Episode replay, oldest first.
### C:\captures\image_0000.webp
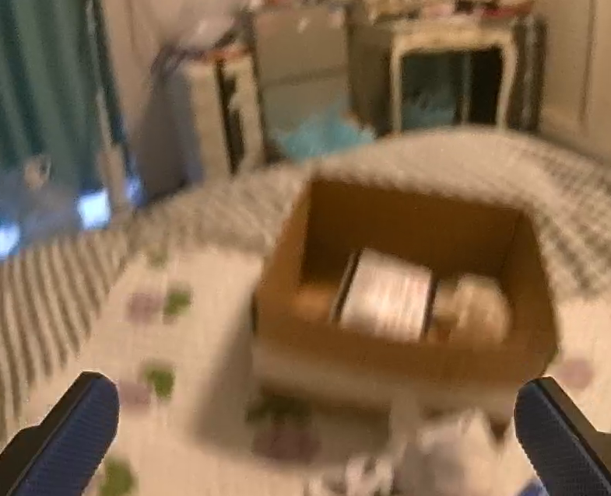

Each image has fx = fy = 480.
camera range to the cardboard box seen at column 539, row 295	360 mm.
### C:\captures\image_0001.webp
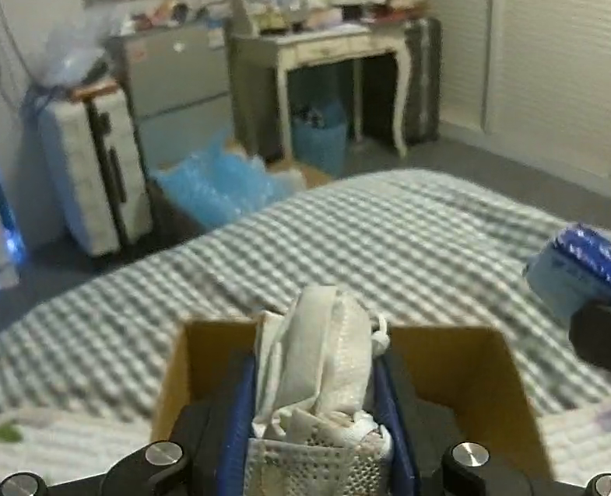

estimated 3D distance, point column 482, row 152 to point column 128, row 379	2407 mm.
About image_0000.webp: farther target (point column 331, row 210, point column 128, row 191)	Point column 128, row 191.
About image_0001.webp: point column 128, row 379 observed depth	380 mm.
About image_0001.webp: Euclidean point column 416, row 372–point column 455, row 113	2497 mm.
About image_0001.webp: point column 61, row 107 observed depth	1383 mm.
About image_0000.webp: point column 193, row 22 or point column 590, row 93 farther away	Point column 590, row 93.
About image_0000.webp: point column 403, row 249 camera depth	478 mm.
